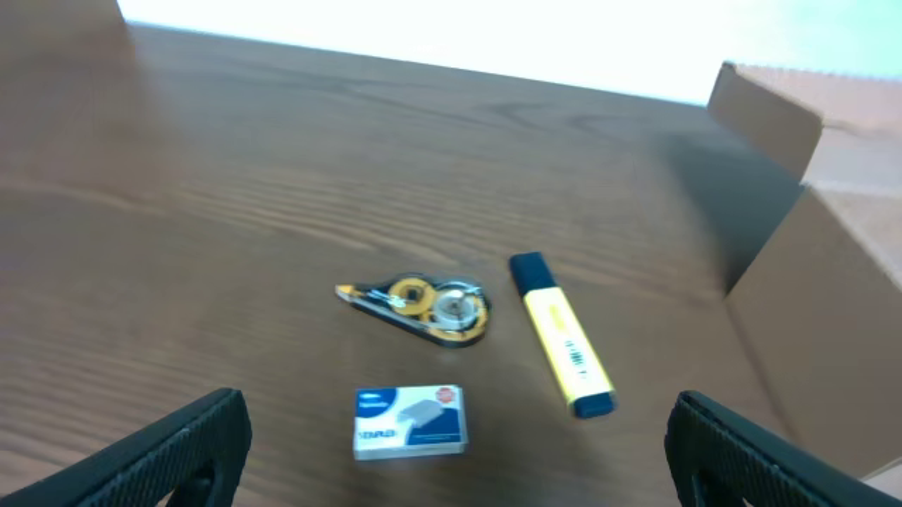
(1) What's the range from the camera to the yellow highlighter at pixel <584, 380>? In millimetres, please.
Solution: About 248 millimetres.
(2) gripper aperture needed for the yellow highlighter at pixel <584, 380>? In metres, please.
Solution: About 0.025 metres.
